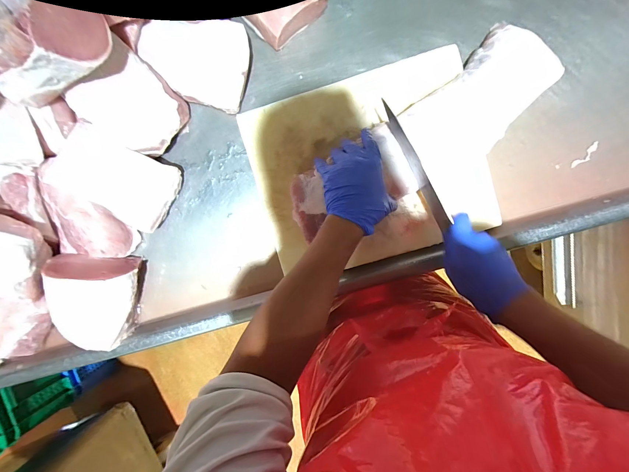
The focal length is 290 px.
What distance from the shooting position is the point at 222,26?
46.1 centimetres

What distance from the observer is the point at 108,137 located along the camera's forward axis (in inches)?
18.05

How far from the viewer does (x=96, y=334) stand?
0.504 metres

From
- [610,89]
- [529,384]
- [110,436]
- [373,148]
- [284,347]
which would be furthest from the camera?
[110,436]

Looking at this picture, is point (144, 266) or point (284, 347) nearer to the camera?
point (284, 347)

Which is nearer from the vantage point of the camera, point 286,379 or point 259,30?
point 286,379

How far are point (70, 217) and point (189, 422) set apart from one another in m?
0.413

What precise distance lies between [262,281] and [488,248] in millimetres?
371

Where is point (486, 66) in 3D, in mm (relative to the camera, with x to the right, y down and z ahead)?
(263, -259, 439)

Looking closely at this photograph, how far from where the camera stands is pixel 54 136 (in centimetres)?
46.2

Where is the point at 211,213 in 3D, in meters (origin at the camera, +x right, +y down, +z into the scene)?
(-0.190, -0.041, 0.529)

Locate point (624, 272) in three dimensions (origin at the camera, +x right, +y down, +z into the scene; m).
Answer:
(0.879, 0.103, 0.816)

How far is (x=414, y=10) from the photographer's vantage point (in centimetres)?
48.4

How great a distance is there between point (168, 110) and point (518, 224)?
0.612 m

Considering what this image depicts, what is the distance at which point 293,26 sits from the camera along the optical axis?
466 millimetres

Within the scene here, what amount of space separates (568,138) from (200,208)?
65.0 cm

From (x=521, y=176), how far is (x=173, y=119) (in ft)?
1.946

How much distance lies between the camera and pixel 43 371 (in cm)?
50.8

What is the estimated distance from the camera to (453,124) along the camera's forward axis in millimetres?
450

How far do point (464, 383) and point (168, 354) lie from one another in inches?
61.61

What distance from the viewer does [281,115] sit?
0.483 m

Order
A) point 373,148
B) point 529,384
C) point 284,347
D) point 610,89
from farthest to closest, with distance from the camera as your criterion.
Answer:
point 610,89 → point 373,148 → point 284,347 → point 529,384

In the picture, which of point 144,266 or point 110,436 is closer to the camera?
point 144,266
